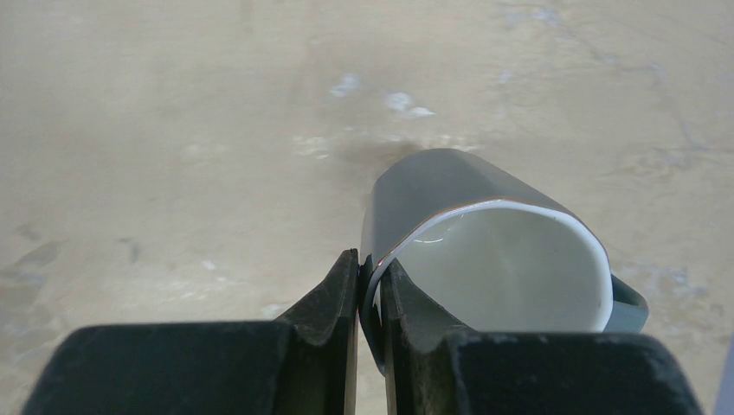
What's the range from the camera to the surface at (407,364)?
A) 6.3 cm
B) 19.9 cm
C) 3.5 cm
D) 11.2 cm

A

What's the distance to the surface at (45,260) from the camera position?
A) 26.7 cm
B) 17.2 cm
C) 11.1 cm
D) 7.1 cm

A

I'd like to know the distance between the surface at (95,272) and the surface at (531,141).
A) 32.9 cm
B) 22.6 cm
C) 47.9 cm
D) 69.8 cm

A

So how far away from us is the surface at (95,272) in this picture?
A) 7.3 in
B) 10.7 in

B

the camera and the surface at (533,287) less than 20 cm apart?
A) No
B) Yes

B

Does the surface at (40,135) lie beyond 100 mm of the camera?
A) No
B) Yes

B

